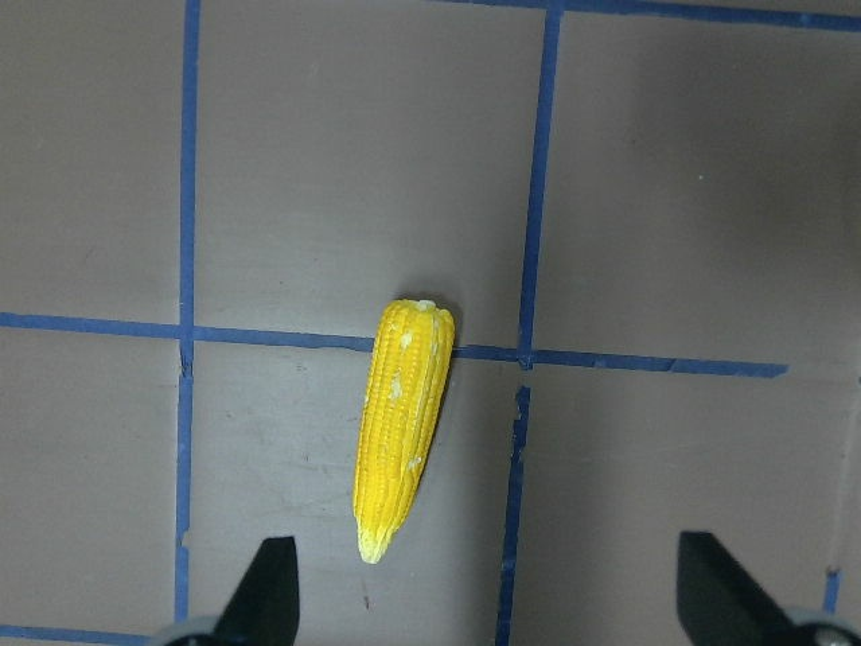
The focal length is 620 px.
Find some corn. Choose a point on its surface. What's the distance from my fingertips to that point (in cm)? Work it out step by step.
Where the fingertips would meet: at (482, 549), depth: about 16.0 cm
Corn: at (413, 342), depth: about 39.3 cm
Forward = object depth - fingertip depth = 39.3 - 16.0 = 23.3 cm
Right of the fingertips: about -2.5 cm
Down from the fingertips: about -4.7 cm
Straight-line distance = sqrt(forward^2 + right^2 + down^2) = sqrt(23.3^2 + (-2.5)^2 + (-4.7)^2) = 23.9 cm
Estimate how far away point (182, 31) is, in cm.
41.6
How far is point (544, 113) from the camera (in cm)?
42.1
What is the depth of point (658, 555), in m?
0.460
